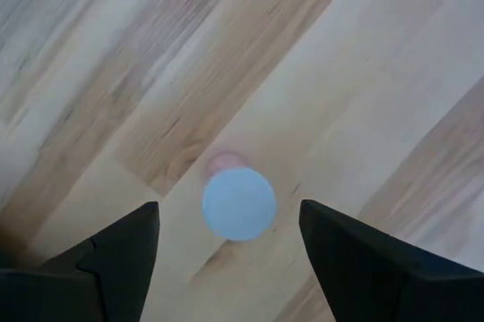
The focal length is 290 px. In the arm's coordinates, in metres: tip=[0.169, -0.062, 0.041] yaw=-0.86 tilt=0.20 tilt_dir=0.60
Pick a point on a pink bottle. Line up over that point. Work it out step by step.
Pink bottle: pixel (237, 205)
Where the gripper would land: (229, 214)
Gap right in the picture: about 0.003 m
Gap up in the picture: about 0.004 m
Picture right, in the arm's axes = (cos(yaw), sin(yaw)) = (cos(-0.86), sin(-0.86)) = (0.652, -0.758)
Picture up, in the arm's axes = (-sin(yaw), cos(yaw)) = (0.758, 0.652)
Move = gap right * picture right + gap up * picture up = 0.003 * (0.652, -0.758) + 0.004 * (0.758, 0.652) = (0.005, 0.000) m
Target = tip + move = (0.169, -0.062) + (0.005, 0.000) = (0.174, -0.062) m
Distance to move = sqrt(0.005^2 + 0.000^2) = 0.005 m
Lined up already (within 0.02 m)? 0.005 < 0.02, so yes
